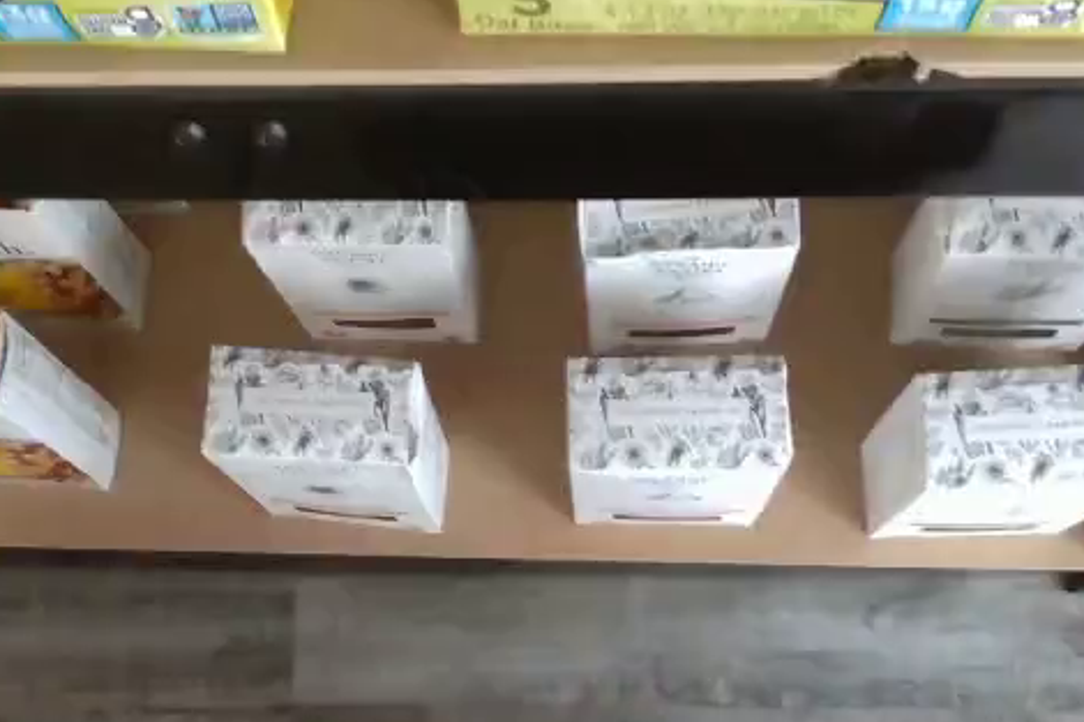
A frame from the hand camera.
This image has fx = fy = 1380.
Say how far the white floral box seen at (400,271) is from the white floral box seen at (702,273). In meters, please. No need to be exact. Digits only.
0.18

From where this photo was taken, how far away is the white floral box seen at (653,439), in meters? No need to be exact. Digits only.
0.77

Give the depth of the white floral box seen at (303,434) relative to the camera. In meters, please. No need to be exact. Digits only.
0.78

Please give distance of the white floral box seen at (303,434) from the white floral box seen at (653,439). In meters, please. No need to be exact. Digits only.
0.20

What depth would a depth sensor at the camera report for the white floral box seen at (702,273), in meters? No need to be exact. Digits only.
0.83

